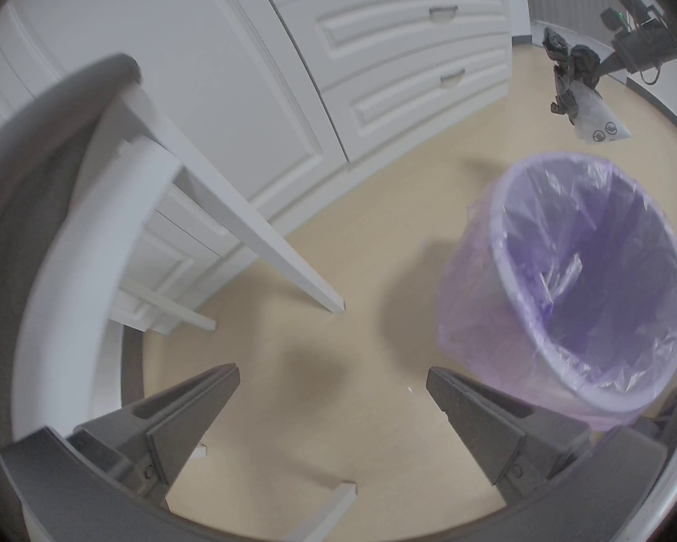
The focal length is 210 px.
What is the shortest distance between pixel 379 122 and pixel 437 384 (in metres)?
0.539

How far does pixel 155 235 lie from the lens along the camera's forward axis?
355 mm

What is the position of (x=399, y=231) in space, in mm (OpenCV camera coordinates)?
(134, -86, 442)

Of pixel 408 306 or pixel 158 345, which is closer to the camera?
pixel 408 306

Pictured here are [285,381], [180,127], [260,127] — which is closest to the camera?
[180,127]

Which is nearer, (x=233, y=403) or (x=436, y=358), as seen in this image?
(x=436, y=358)

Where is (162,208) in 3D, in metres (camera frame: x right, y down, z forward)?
(-0.354, -0.124, 0.330)

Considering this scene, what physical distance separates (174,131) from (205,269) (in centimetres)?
45.4

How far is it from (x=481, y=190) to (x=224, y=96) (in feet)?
1.831

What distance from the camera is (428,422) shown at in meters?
0.266

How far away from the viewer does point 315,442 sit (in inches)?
12.04

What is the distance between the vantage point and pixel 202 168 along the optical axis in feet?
0.443

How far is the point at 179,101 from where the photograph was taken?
8.80 inches

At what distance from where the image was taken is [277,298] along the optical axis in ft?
1.573

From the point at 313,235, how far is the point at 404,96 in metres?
0.423

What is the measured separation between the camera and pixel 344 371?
0.353 meters

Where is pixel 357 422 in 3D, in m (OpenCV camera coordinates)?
(0.033, 0.253, 0.303)

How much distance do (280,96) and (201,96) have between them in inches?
5.58

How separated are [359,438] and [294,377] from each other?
0.544ft

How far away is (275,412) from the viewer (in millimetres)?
356

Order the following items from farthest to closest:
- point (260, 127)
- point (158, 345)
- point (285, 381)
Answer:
1. point (158, 345)
2. point (285, 381)
3. point (260, 127)

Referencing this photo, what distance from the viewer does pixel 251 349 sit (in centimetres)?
44.3
